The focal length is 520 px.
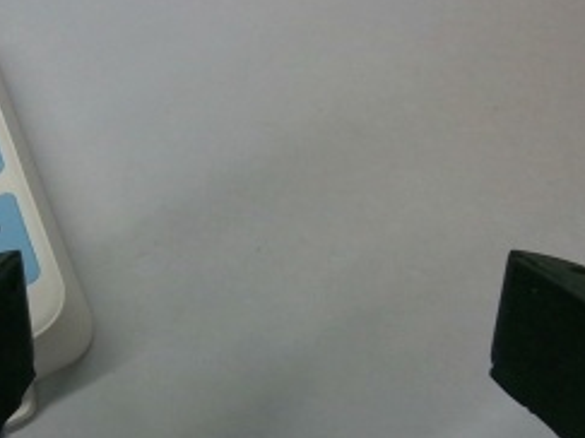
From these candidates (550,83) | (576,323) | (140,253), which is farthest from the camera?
(550,83)

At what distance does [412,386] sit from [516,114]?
11.5cm

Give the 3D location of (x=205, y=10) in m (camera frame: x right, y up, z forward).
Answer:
(-0.041, 0.096, 0.242)

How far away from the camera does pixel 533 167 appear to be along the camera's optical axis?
19.9cm

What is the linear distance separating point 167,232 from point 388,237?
0.076 m

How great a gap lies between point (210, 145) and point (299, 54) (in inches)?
2.37

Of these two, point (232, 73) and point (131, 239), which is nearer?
point (131, 239)

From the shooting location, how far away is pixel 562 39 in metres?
0.234

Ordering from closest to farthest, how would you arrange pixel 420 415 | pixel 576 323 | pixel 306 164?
1. pixel 576 323
2. pixel 420 415
3. pixel 306 164

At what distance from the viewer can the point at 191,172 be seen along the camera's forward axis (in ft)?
0.638

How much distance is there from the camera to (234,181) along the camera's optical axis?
0.631ft

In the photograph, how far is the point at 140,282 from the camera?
170mm

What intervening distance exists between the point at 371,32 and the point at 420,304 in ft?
0.412

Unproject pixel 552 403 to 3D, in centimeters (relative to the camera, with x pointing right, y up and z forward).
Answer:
(4.0, -2.9, 8.5)

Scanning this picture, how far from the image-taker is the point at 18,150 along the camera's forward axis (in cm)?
16.5

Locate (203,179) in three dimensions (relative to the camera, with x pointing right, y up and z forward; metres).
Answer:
(-0.034, 0.015, 0.193)

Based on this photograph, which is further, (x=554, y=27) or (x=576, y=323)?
(x=554, y=27)

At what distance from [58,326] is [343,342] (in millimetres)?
84

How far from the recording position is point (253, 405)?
0.152m

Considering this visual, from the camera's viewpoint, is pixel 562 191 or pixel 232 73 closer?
pixel 562 191

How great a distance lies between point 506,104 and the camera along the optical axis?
0.215 meters

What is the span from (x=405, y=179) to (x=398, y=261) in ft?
0.110

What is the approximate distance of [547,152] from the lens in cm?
20.3
